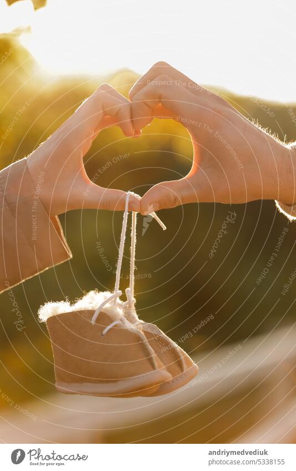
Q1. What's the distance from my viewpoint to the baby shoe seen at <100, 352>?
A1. Maybe 526 millimeters.

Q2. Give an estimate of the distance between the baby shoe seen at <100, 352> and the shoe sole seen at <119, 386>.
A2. Looks like 31 millimeters.

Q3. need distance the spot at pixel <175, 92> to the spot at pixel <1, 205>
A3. Looks like 184 millimeters.

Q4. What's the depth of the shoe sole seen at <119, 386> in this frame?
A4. I'd estimate 523 millimeters.

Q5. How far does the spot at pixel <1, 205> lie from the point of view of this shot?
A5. Close to 577 millimeters.

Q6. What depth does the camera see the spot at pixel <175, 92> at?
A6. 548 millimeters from the camera.

